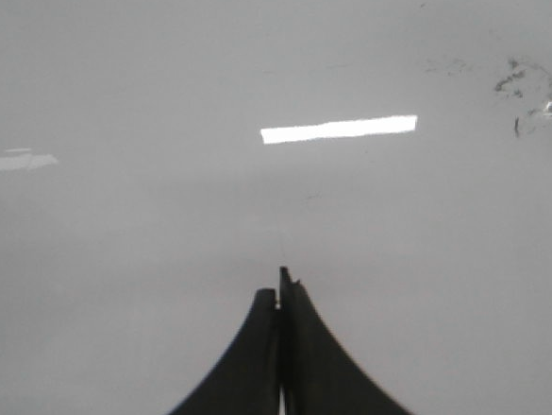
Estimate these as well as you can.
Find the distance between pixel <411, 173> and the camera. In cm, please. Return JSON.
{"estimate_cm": 35}
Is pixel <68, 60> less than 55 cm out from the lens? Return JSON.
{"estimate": true}
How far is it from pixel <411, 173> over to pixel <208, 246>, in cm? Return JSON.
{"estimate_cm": 17}
